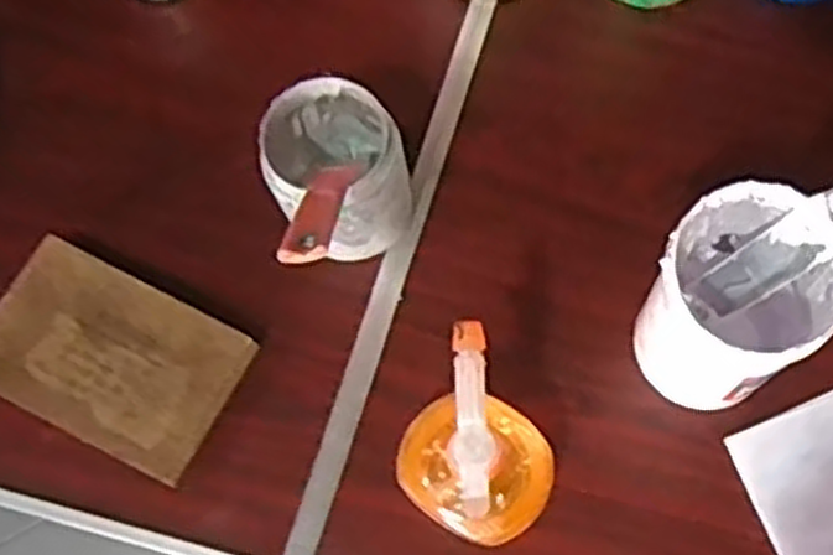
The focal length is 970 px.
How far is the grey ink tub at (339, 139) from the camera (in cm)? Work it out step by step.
Endpoints: (334, 76), (334, 261)
Real size ≈ 11.7 cm
Apparent size = 261 − 76 = 185 px
Distance from the camera = focal length × real size ÷ apparent size = 970 × 11.7 ÷ 185 = 61.3 cm
